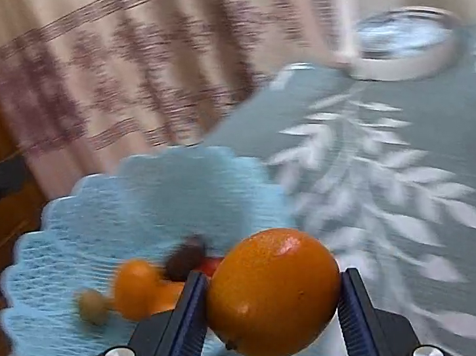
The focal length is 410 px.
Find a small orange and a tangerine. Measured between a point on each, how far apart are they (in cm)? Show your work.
Small orange: pixel (275, 288), depth ≈ 10.4 cm
Tangerine: pixel (136, 282), depth ≈ 25.2 cm
Offset across the image ≈ 10.0 cm
Depth offset = 25.2 - 10.4 = 14.8 cm
Total distance = √(offset across the image² + depth offset²) = √(10.0² + 14.8²) = 17.9 cm
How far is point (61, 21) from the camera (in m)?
1.04
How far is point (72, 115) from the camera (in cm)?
135.3
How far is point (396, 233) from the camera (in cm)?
27.1
